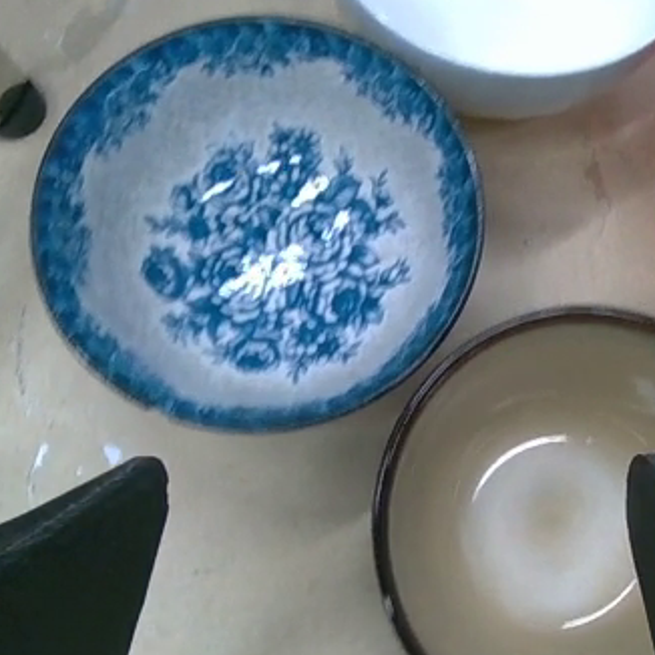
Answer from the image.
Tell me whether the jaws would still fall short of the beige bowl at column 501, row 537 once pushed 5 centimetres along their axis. nope
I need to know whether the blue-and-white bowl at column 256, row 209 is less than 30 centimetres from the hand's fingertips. yep
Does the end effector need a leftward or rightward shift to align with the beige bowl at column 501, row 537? right
